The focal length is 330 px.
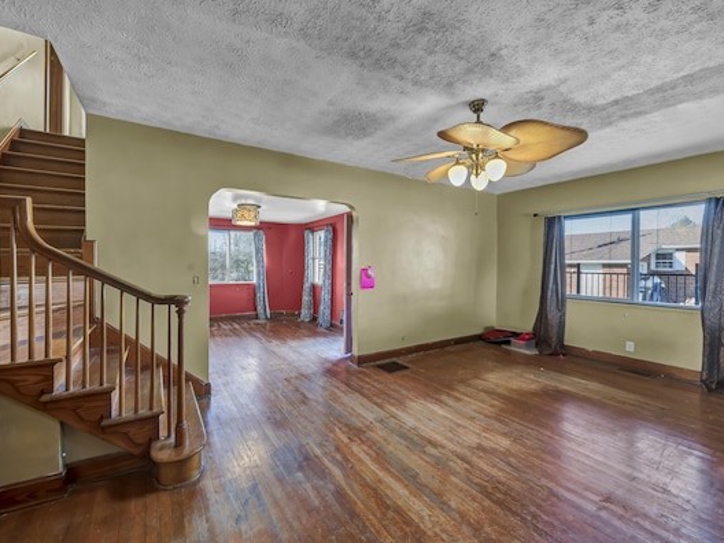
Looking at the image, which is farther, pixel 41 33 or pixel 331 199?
pixel 331 199

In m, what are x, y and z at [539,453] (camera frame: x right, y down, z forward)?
(1.22, 1.27, 2.46)

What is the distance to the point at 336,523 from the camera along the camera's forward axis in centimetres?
171

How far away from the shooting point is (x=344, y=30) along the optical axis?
1.72 meters

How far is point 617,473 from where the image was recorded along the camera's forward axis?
7.45 feet

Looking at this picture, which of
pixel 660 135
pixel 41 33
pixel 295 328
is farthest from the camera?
pixel 295 328

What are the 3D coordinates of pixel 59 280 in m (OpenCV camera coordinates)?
(-2.37, 0.07, 2.40)

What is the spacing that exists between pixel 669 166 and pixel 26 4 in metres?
5.87

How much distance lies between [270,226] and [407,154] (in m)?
4.92

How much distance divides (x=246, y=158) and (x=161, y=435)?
2.58 meters

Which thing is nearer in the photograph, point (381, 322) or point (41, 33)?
point (41, 33)

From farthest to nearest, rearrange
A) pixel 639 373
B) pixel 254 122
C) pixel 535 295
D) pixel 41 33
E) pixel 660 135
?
pixel 535 295 > pixel 639 373 > pixel 660 135 > pixel 254 122 > pixel 41 33

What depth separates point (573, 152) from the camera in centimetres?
375

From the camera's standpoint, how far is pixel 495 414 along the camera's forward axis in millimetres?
3041

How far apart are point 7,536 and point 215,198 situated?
14.3ft

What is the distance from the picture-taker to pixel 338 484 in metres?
2.01

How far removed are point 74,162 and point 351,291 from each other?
338cm

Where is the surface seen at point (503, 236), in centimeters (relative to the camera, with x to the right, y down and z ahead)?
(236, -60, 584)

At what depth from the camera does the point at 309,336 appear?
5.95 m

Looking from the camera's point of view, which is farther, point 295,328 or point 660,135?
point 295,328

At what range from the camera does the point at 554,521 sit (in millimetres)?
1823

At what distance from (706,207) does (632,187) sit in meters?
0.72

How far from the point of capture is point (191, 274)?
3.08m
